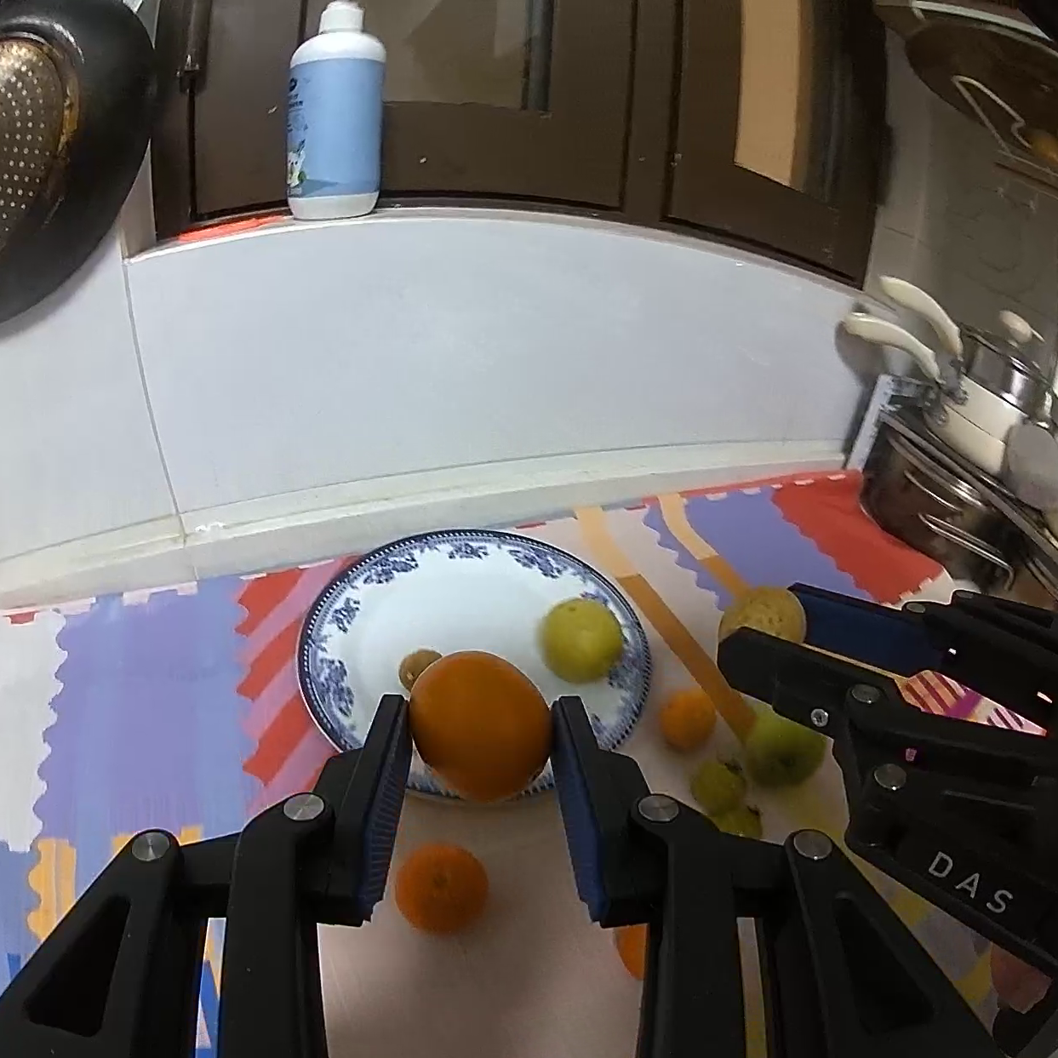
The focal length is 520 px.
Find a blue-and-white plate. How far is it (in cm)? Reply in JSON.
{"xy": [445, 589], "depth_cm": 37.0}
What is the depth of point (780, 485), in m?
0.51
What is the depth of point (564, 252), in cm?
30.4
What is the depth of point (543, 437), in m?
0.40
